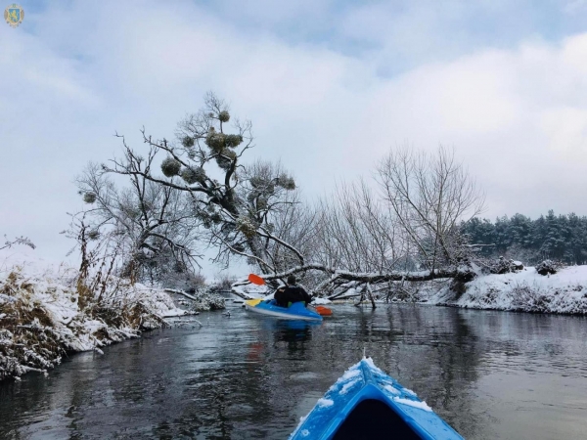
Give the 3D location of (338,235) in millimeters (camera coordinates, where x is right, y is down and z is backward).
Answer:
(2107, 718, -20250)

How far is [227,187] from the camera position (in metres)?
22.4

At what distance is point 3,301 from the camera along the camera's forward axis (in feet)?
16.8

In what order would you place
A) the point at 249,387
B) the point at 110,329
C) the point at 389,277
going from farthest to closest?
the point at 389,277 > the point at 110,329 > the point at 249,387

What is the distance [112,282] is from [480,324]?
930cm

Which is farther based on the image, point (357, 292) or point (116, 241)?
point (357, 292)

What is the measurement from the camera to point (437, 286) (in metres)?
22.1

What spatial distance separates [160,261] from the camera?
890 inches

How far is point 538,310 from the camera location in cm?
1480

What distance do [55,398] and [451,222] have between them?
1545 cm

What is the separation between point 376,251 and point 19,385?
608 inches

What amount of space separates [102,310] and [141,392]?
438 cm

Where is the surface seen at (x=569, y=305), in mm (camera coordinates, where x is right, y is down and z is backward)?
(8972, 2779, -13891)

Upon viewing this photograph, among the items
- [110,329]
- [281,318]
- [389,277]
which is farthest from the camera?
[389,277]

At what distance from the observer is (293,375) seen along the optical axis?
545 cm

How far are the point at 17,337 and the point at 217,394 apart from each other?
2.65 m

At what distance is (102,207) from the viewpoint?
72.4 feet

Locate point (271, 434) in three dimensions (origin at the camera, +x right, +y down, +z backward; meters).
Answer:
(-0.17, 1.69, -3.38)

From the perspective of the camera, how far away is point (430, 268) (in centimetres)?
1769

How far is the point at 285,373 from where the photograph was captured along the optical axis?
563 centimetres

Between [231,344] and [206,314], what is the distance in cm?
834

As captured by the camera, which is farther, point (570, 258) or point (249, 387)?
point (570, 258)

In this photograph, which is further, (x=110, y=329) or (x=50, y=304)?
(x=110, y=329)
